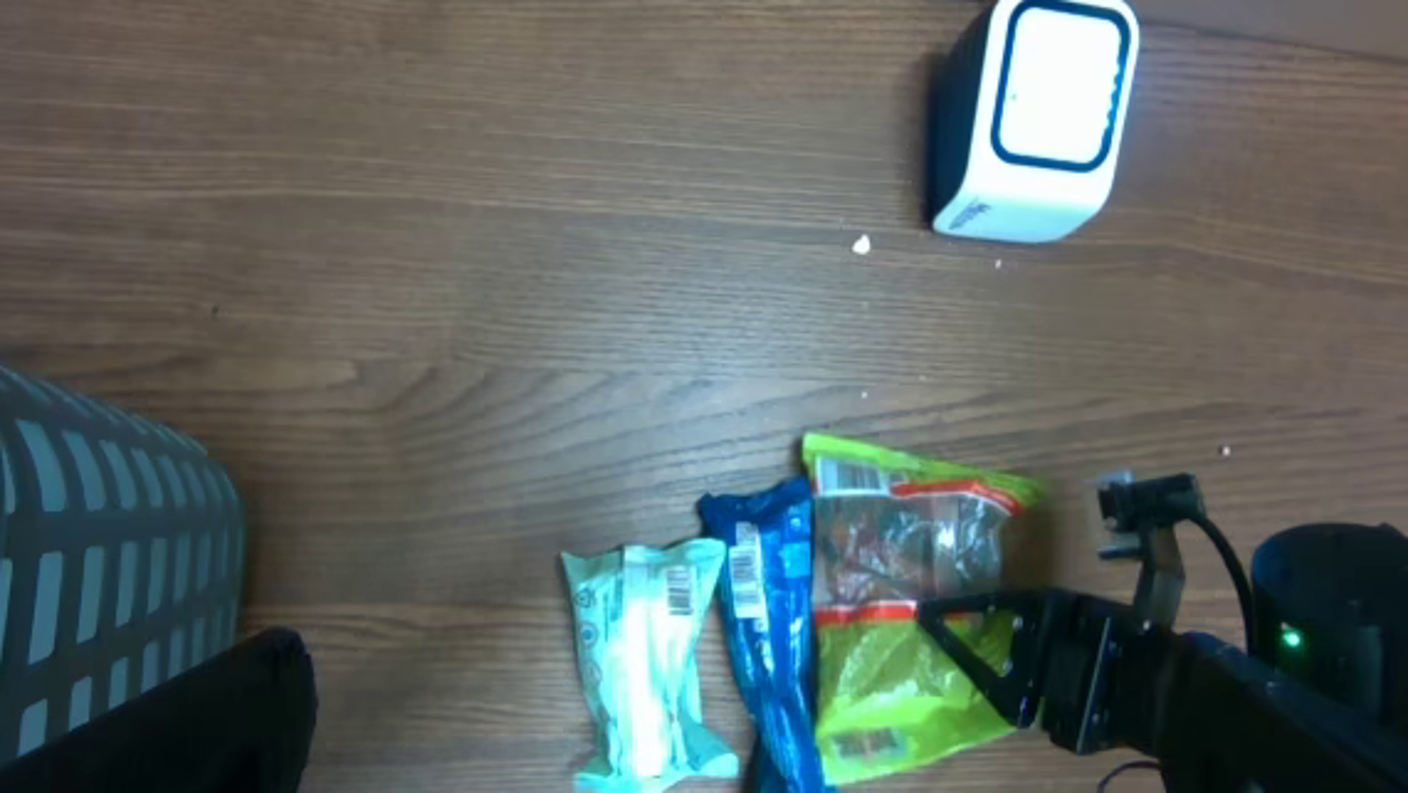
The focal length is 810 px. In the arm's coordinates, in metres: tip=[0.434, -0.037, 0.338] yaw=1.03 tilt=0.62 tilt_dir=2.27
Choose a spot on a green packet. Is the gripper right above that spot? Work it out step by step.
Green packet: pixel (915, 512)
Going straight down, the gripper lands at: (577, 533)
Gap right in the image ≈ 0.176 m
Gap up in the image ≈ 0.012 m
Image right, in the arm's axes = (cos(yaw), sin(yaw)) = (cos(1.03), sin(1.03)) = (0.515, 0.857)
Image up, in the arm's axes = (-sin(yaw), cos(yaw)) = (-0.857, 0.515)
Move = gap right * image right + gap up * image up = 0.176 * (0.515, 0.857) + 0.012 * (-0.857, 0.515) = (0.080, 0.157) m
Target = tip + move = (0.434, -0.037) + (0.080, 0.157) = (0.514, 0.120) m
Length of the move = sqrt(0.080^2 + 0.157^2) = 0.176 m
Lined up (within 0.02 m)? 0.176 >= 0.02, so no
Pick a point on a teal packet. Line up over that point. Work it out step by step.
Teal packet: pixel (641, 589)
Going straight down, the gripper lands at: (577, 533)
Gap right in the image ≈ 0.031 m
Gap up in the image ≈ -0.026 m
Image right, in the arm's axes = (cos(yaw), sin(yaw)) = (cos(1.03), sin(1.03)) = (0.515, 0.857)
Image up, in the arm's axes = (-sin(yaw), cos(yaw)) = (-0.857, 0.515)
Move = gap right * image right + gap up * image up = 0.031 * (0.515, 0.857) + (-0.026) * (-0.857, 0.515) = (0.038, 0.013) m
Target = tip + move = (0.434, -0.037) + (0.038, 0.013) = (0.472, -0.024) m
Length of the move = sqrt(0.038^2 + 0.013^2) = 0.040 m
Lined up before the move (within 0.02 m)? 0.040 >= 0.02, so no
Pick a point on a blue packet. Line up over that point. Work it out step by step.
Blue packet: pixel (757, 522)
Going straight down, the gripper lands at: (577, 533)
Gap right in the image ≈ 0.092 m
Gap up in the image ≈ 0.006 m
Image right, in the arm's axes = (cos(yaw), sin(yaw)) = (cos(1.03), sin(1.03)) = (0.515, 0.857)
Image up, in the arm's axes = (-sin(yaw), cos(yaw)) = (-0.857, 0.515)
Move = gap right * image right + gap up * image up = 0.092 * (0.515, 0.857) + 0.006 * (-0.857, 0.515) = (0.042, 0.082) m
Target = tip + move = (0.434, -0.037) + (0.042, 0.082) = (0.476, 0.045) m
Length of the move = sqrt(0.042^2 + 0.082^2) = 0.092 m
Lined up before the move (within 0.02 m)? 0.092 >= 0.02, so no
